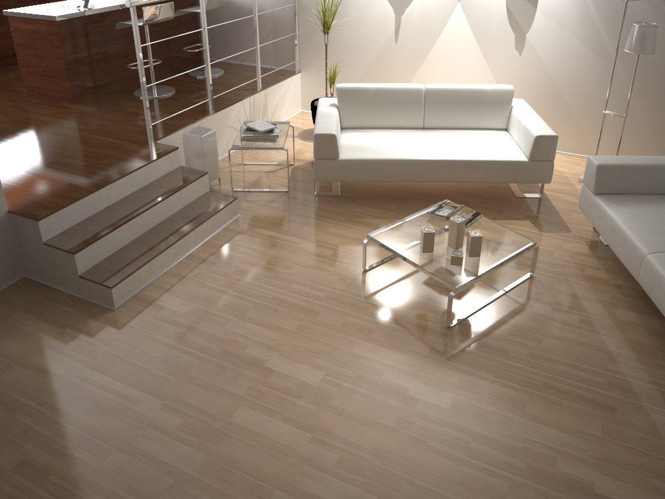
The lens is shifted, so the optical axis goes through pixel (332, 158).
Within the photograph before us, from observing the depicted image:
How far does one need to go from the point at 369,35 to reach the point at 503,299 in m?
3.22

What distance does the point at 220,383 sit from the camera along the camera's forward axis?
2.69 m

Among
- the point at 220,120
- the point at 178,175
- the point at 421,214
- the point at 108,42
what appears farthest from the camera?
the point at 108,42

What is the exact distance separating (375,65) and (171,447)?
13.7 feet

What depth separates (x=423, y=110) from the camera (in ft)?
15.3

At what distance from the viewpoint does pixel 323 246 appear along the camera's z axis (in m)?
3.79

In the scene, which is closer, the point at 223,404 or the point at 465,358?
the point at 223,404

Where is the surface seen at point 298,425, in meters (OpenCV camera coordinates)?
(-0.15, 1.16, 2.47)

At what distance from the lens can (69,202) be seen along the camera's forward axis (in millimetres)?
3410

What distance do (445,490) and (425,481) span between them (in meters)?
0.08

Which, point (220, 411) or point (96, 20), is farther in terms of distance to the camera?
point (96, 20)

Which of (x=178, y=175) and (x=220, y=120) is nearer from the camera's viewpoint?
(x=178, y=175)

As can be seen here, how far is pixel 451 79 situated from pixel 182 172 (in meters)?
2.74

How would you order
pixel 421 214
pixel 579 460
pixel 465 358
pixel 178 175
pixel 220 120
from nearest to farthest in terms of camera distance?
pixel 579 460 → pixel 465 358 → pixel 421 214 → pixel 178 175 → pixel 220 120

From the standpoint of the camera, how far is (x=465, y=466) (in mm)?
2290

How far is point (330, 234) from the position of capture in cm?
394

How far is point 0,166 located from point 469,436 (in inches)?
134

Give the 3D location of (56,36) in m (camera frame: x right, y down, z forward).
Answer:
(-2.38, -1.06, 4.91)

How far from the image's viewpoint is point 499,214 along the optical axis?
4190mm

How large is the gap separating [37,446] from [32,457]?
57 millimetres

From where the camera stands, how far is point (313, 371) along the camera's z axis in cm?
276

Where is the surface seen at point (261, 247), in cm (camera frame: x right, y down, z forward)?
(-47, 59, 379)

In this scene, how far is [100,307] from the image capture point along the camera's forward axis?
3210mm
